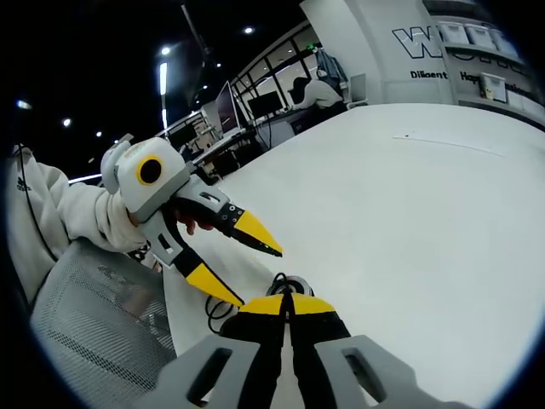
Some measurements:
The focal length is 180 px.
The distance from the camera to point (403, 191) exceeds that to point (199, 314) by 3.1 cm.
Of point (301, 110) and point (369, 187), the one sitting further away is point (301, 110).
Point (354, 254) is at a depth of 16.8 cm.
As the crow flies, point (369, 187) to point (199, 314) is 28.9 cm.
